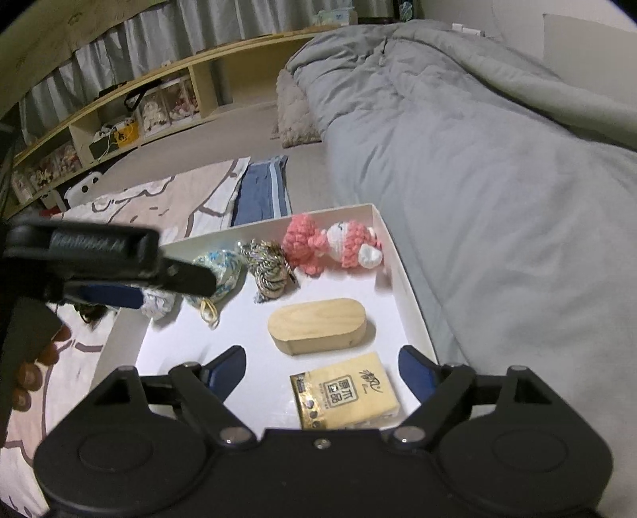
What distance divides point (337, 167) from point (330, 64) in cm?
38.8

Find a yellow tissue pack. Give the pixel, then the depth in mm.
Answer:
(344, 392), 210 mm

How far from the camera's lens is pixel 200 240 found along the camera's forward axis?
0.374 metres

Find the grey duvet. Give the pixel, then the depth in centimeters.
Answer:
(497, 199), 20.4 centimeters

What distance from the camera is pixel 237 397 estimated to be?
0.247 meters

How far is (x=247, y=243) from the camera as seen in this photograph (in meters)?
0.365

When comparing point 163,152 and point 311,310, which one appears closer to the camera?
point 311,310

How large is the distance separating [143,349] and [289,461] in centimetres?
33.3

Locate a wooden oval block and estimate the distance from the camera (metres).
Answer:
(316, 327), 0.264 metres

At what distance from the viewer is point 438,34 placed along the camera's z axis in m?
0.511

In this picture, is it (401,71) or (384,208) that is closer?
(384,208)

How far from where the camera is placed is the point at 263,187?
0.539 meters

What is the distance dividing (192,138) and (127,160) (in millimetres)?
314

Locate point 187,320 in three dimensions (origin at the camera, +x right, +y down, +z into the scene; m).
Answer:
(-0.165, 0.054, 0.323)

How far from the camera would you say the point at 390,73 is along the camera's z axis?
53.8cm

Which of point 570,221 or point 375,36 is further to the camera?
point 375,36

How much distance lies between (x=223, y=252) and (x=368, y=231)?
0.590 feet

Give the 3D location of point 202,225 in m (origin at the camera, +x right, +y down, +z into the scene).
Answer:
(-0.208, -0.084, 0.464)

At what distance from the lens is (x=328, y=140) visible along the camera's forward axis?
550 millimetres

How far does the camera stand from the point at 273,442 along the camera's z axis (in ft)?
0.173
